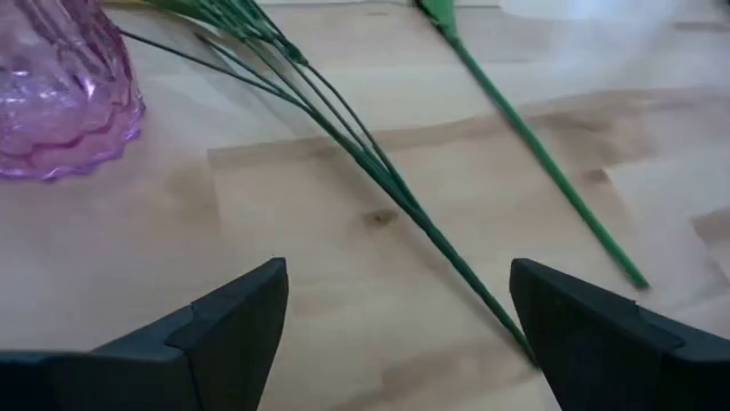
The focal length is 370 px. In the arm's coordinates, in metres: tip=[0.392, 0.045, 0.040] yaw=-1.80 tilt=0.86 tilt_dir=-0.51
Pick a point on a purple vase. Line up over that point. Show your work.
Purple vase: at (55, 101)
Going straight down, the gripper lands at: (359, 305)
Offset right in the image ≈ -0.112 m
Offset up in the image ≈ 0.052 m
Image right, in the arm's axes = (cos(yaw), sin(yaw)) = (cos(-1.80), sin(-1.80)) = (-0.227, -0.974)
Image up, in the arm's axes = (-sin(yaw), cos(yaw)) = (0.974, -0.227)
Move = offset right × image right + offset up × image up = -0.112 × (-0.227, -0.974) + 0.052 × (0.974, -0.227) = (0.076, 0.097) m
New position = tip + move = (0.392, 0.045) + (0.076, 0.097) = (0.468, 0.142) m
Length of the move = √(0.076² + 0.097²) = 0.123 m
Lined up to begin with (within 0.02 m)? 0.123 ≥ 0.02, so no
